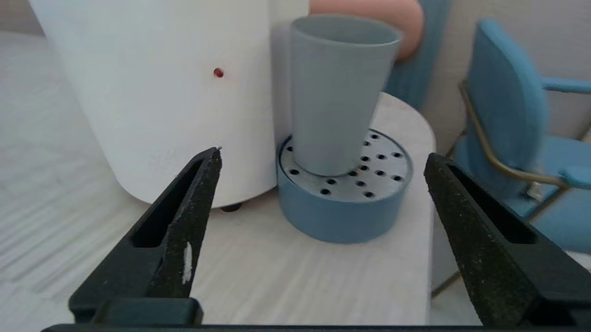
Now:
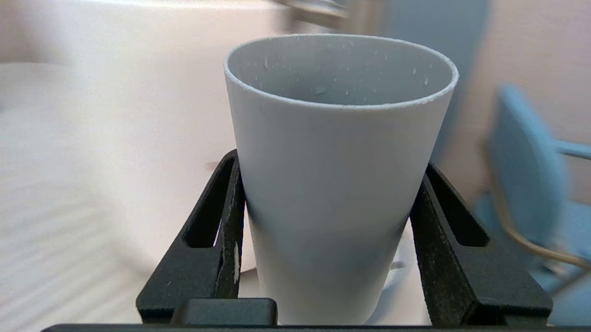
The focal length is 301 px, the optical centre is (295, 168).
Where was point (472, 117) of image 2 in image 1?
[453, 60]
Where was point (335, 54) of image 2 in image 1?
out of view
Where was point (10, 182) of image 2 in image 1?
out of view
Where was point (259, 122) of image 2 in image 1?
moved
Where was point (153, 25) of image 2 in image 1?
out of view
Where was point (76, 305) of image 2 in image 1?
[79, 248]
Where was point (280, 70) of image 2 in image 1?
out of view
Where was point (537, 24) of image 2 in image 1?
out of view
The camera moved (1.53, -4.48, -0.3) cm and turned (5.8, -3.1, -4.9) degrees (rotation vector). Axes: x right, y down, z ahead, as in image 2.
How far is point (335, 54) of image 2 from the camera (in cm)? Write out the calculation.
Same point in image 1: out of view, so can't triangulate
Depth by eye ≈ 12.5 cm
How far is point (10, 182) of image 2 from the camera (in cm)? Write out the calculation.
Same point in image 1: out of view, so can't triangulate
Depth by eye ≈ 44.9 cm
